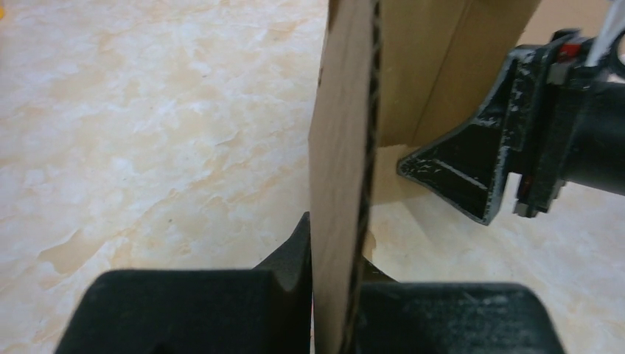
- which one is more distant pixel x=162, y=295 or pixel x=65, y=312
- pixel x=65, y=312
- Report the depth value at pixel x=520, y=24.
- 184mm
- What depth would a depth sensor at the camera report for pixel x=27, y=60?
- 322mm
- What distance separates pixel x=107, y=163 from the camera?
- 269mm
